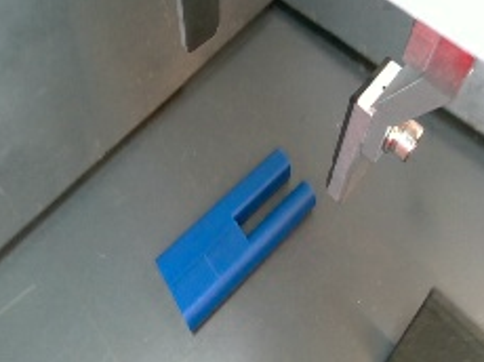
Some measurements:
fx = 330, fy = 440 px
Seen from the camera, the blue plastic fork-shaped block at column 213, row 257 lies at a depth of 19.7 cm.
